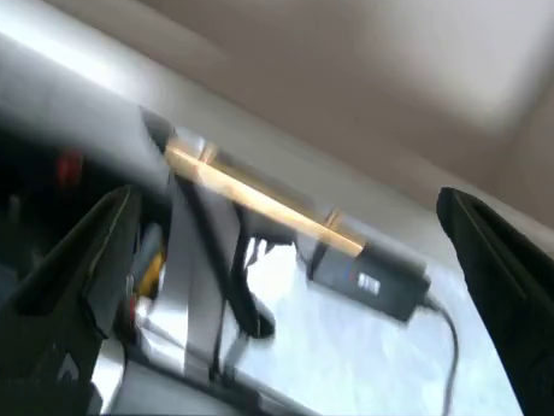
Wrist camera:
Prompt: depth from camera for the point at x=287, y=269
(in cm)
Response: The camera is 81.6 cm from the point at x=287, y=269.

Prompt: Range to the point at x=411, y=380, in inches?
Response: Somewhere near 34.4 in.

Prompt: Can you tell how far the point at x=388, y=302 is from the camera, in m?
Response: I'd say 0.817 m.

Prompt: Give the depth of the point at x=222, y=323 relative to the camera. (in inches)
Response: The point at x=222, y=323 sits about 22.3 in away.

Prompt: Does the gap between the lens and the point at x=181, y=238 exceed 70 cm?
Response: No

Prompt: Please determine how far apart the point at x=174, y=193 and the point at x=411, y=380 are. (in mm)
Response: That's roughly 700 mm.

